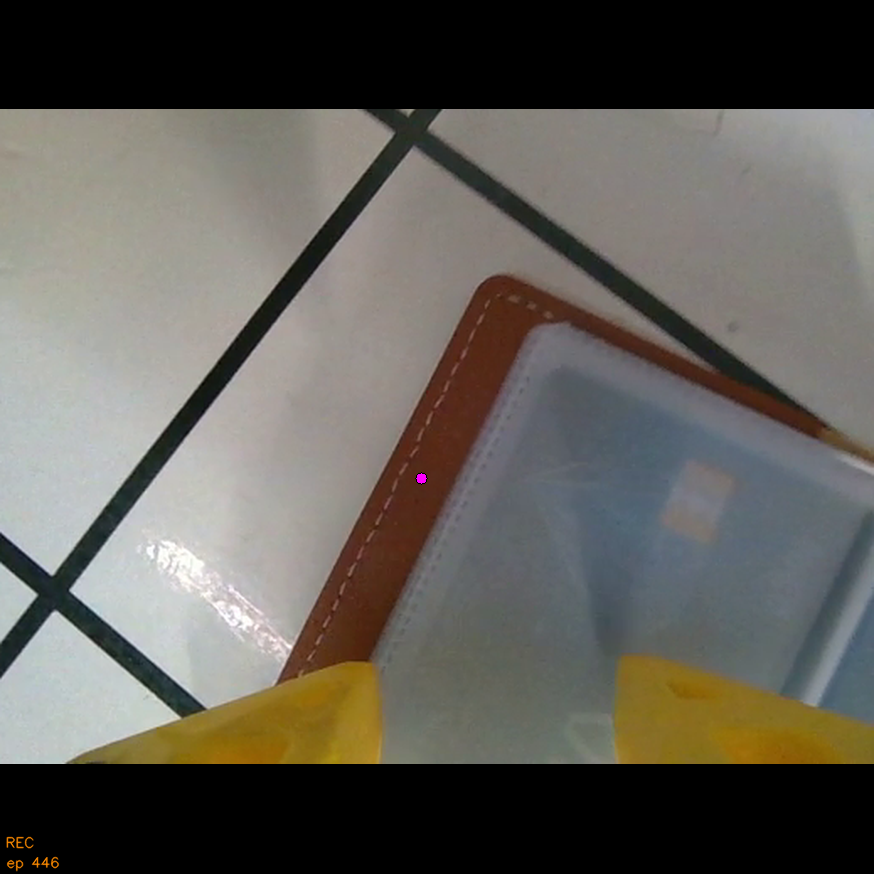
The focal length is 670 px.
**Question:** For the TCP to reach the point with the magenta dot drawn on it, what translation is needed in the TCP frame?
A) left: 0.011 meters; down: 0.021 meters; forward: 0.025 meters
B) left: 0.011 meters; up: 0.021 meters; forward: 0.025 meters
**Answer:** B

